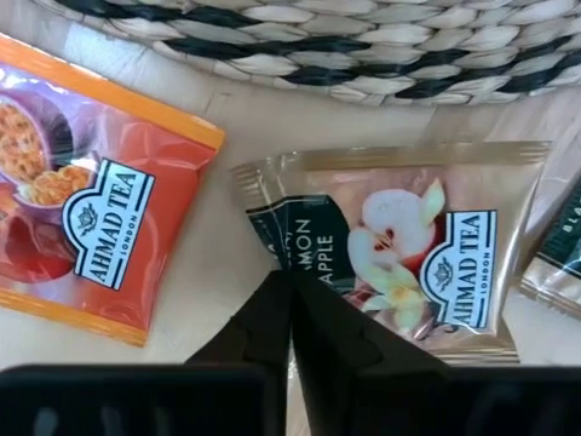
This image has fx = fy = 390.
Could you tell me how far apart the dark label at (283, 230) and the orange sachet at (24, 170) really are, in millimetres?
60 millimetres
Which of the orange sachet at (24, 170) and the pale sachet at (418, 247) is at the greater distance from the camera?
The pale sachet lies farther out.
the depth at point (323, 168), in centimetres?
The camera is 9.4 centimetres from point (323, 168).
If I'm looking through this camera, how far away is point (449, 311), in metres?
0.109 metres, roughly.
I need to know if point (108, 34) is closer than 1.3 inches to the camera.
nope
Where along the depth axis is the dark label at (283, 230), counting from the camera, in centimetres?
9.7 centimetres.
